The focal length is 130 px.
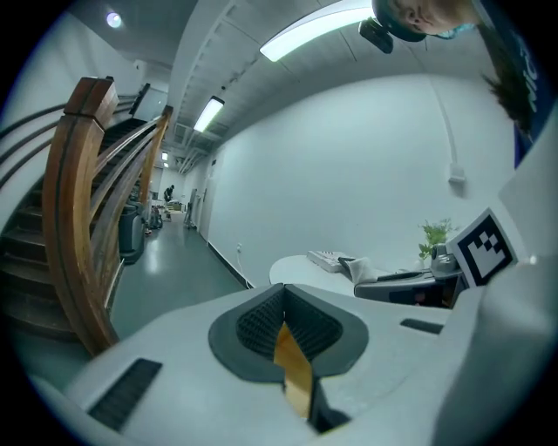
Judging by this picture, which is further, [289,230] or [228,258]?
[228,258]

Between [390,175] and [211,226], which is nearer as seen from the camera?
[390,175]

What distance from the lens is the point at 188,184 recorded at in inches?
147.29

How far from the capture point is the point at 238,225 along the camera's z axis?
5.324ft

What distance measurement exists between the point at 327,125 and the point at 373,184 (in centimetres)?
63.0

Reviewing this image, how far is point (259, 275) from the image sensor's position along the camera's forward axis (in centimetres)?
125.8

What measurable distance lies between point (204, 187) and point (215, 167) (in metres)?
0.743

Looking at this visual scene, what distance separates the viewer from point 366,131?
2.251 feet

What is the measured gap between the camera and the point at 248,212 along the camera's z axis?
148.5cm

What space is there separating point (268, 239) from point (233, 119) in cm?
260.0

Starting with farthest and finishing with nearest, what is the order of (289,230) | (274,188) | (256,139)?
1. (256,139)
2. (274,188)
3. (289,230)

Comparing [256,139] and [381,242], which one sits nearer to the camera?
[381,242]

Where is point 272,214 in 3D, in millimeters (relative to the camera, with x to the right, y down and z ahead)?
(-84, -60, 1211)

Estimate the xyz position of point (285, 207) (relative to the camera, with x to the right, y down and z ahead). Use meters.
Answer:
(0.033, -0.114, 1.107)

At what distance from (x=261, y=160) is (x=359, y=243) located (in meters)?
1.311

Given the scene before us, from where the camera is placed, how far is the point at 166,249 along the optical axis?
171.5 cm

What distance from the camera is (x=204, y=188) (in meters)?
3.012

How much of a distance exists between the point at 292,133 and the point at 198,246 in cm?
241.1

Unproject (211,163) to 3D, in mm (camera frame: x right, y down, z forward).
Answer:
(-1750, -1450, 2913)

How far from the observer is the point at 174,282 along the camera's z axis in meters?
1.108

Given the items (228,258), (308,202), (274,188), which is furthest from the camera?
(228,258)

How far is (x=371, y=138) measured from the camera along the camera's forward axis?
0.665 metres

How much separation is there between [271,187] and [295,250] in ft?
2.117
